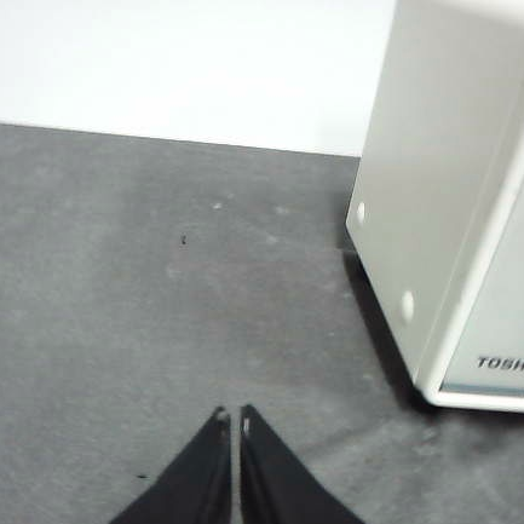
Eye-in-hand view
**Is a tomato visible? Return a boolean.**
false

**how do i move the hand so it points straight at the oven seen at (494, 206), left/right and up/down
Give it in inches.**
right by 4.0 / up by 1.0

